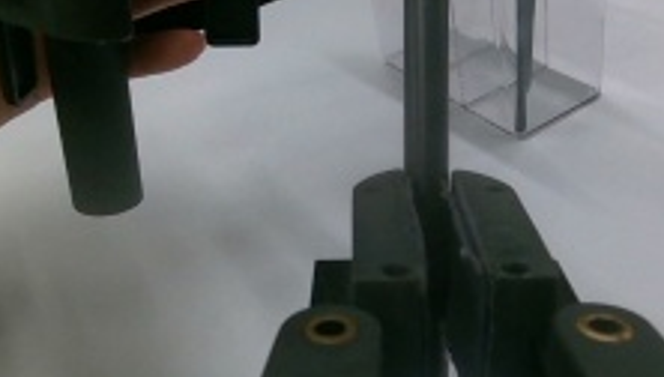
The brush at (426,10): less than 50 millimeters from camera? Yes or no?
no
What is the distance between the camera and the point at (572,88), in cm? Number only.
30.8
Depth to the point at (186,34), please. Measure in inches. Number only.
9.1
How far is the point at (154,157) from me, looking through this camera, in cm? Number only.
37.5
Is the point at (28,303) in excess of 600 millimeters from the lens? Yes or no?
no
